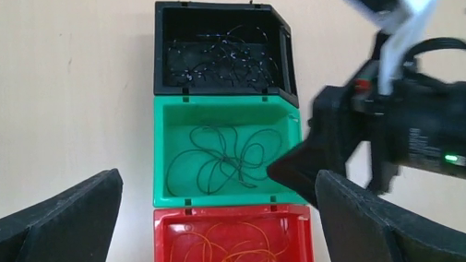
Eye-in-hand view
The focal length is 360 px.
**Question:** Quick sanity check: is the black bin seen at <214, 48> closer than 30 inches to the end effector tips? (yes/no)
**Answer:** yes

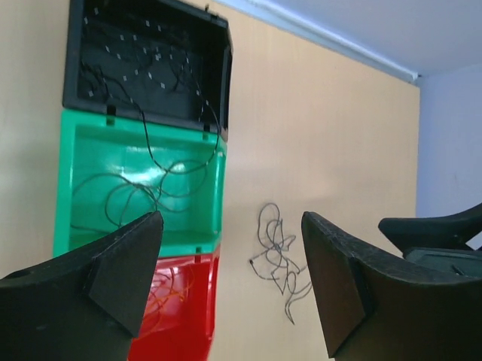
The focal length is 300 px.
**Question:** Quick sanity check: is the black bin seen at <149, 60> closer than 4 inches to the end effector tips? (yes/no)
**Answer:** no

